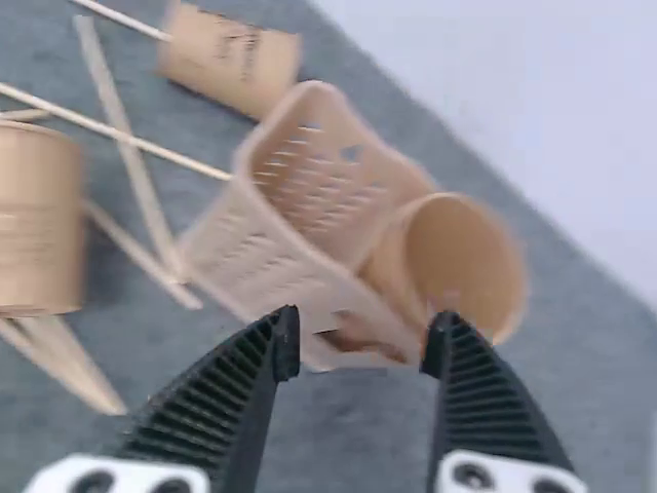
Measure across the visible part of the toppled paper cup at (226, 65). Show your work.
Physical span ≈ 5.6 cm
Edge pixels: (217, 100), (239, 23)
Span in pixels = √((239 - 217)² + (100 - 23)²) = 80 px
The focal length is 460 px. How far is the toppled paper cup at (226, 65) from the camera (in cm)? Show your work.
Distance = focal length × physical span / span in pixels = 460 × 5.6 / 80 = 32.2 cm
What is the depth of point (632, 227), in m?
0.485
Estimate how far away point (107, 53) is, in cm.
33.8
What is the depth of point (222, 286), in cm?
31.1
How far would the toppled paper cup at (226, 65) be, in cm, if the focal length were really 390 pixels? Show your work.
Distance = focal length × physical span / span in pixels = 390 × 5.6 / 80 = 27.3 cm
